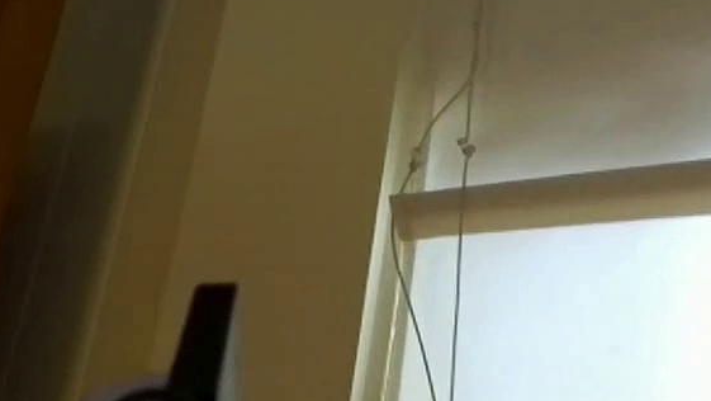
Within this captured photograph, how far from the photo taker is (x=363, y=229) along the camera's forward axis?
1.558ft

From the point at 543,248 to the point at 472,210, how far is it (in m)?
0.037

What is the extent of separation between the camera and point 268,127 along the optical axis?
21.20 inches

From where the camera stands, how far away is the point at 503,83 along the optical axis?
451mm

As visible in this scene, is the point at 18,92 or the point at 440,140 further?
the point at 18,92

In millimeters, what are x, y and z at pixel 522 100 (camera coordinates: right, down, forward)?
(78, -47, 441)

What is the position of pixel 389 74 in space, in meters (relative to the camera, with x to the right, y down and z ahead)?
(0.018, -0.067, 0.498)

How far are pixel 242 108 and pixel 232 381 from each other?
1.396 ft

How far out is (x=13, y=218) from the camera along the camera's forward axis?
27.61 inches

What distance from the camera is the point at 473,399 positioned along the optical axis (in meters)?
0.415

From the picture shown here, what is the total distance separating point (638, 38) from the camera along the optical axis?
0.416 meters

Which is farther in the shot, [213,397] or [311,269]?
[311,269]

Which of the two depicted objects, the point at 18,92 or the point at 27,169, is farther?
the point at 27,169

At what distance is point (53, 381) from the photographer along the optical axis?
1.991 feet

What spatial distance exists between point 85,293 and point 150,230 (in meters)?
0.071

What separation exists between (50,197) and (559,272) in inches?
16.53

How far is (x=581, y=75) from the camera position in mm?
427

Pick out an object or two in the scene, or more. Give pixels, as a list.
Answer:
- cord (454, 333)
